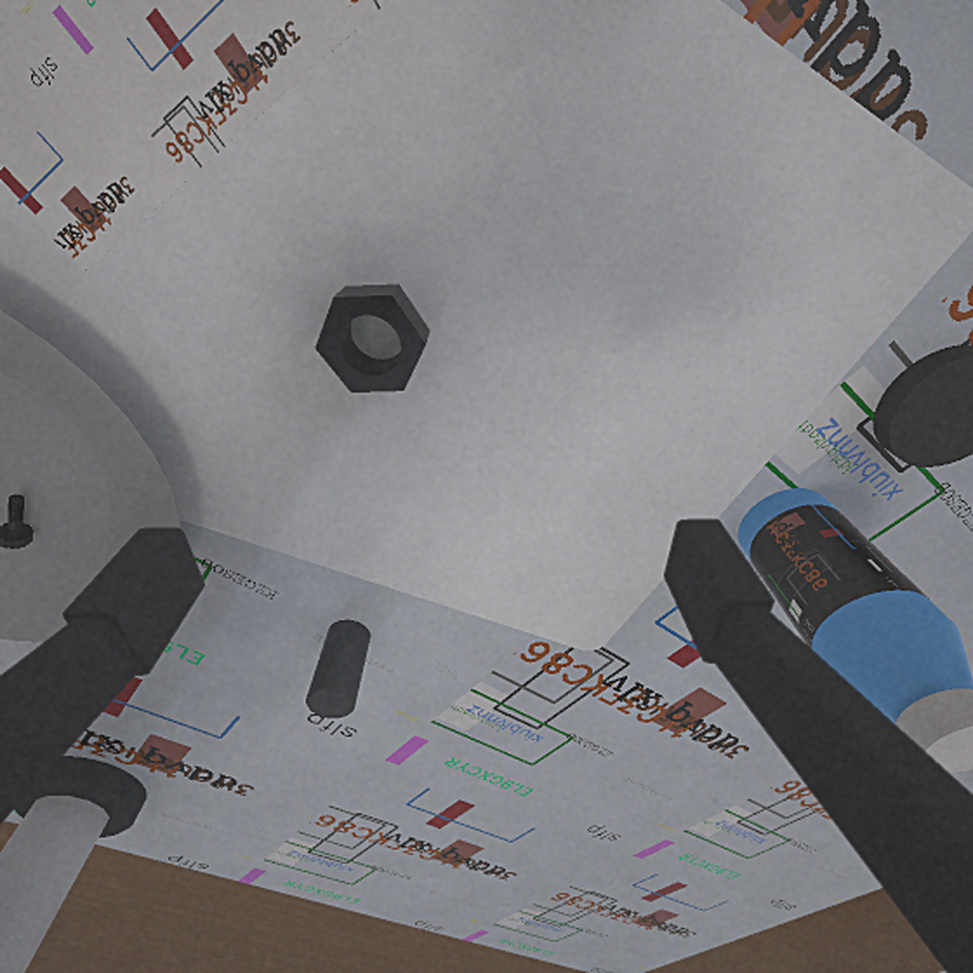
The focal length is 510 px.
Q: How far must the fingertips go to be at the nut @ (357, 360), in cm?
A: Approximately 12.7 centimeters
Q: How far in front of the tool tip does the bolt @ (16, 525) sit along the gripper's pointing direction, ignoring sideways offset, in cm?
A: Approximately 12.1 centimeters
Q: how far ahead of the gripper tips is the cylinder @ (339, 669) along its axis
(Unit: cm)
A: Approximately 9.6 centimeters
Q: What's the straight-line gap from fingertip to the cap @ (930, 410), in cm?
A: Approximately 24.6 centimeters
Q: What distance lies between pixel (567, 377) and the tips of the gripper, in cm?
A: Approximately 14.1 centimeters
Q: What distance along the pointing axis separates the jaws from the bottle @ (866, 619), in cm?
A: Approximately 4.6 centimeters
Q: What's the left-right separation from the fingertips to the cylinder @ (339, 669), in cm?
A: 6.8 centimeters left
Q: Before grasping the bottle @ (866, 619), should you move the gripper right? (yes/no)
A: Yes
